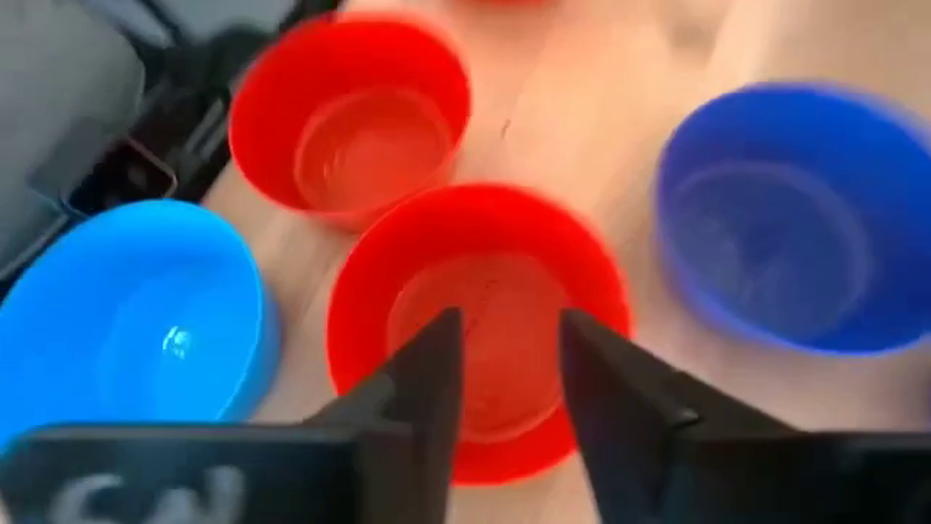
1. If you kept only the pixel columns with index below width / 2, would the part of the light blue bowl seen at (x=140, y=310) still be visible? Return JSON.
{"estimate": "yes"}
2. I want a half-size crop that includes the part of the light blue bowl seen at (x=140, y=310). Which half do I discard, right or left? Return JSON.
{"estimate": "right"}
